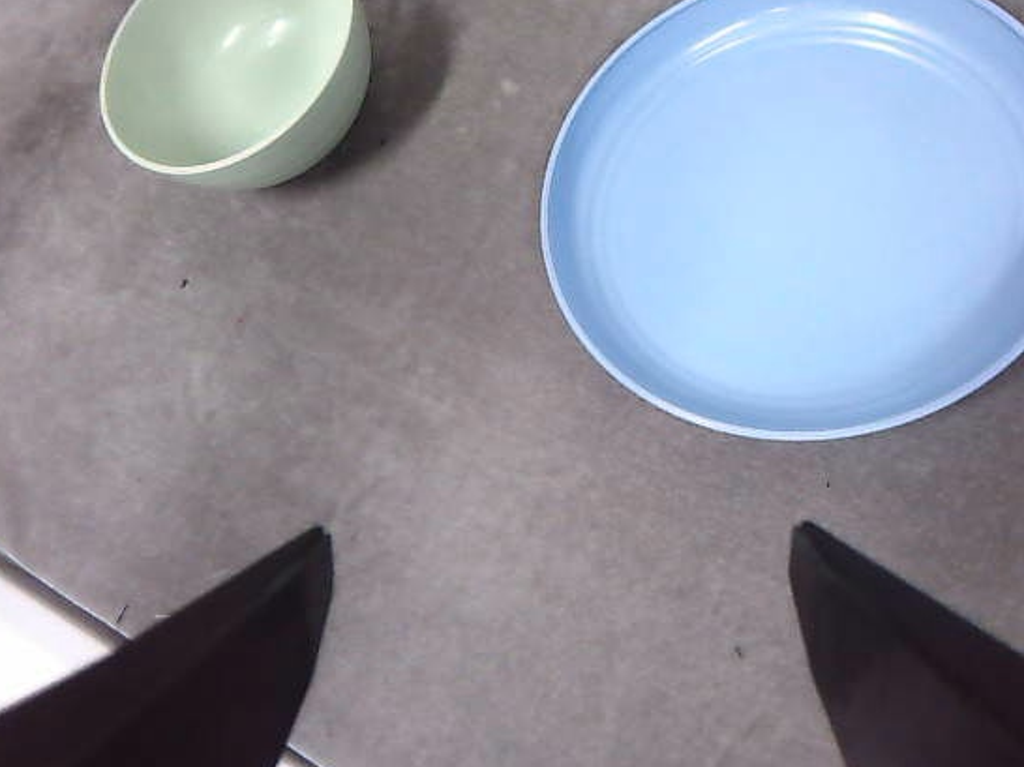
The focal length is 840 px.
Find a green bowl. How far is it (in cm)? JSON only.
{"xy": [235, 75], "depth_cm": 43.1}
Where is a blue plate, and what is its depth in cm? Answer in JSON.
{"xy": [818, 197], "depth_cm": 33.8}
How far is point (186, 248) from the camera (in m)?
0.433
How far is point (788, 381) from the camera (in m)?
0.317
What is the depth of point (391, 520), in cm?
35.2
